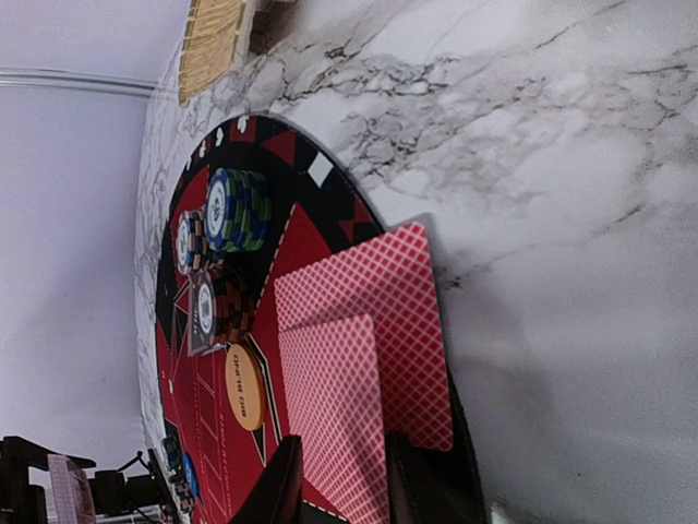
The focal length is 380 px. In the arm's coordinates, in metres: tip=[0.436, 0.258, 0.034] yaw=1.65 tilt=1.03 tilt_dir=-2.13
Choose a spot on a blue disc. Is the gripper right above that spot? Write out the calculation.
Blue disc: at (190, 474)
Going straight down, the gripper lands at: (376, 439)
Offset right in the picture ≈ -0.284 m
Offset up in the picture ≈ -0.146 m
Picture right, in the arm's axes = (cos(yaw), sin(yaw)) = (cos(1.65), sin(1.65)) = (-0.079, 0.997)
Picture up, in the arm's axes = (-sin(yaw), cos(yaw)) = (-0.997, -0.079)
Move = offset right × picture right + offset up × picture up = -0.284 × (-0.079, 0.997) + (-0.146) × (-0.997, -0.079) = (0.168, -0.272) m
Goal = tip + move = (0.436, 0.258) + (0.168, -0.272) = (0.604, -0.014) m
Length of the move = √(0.168² + (-0.272)²) = 0.320 m
Lined up (within 0.02 m)? 0.320 ≥ 0.02, so no
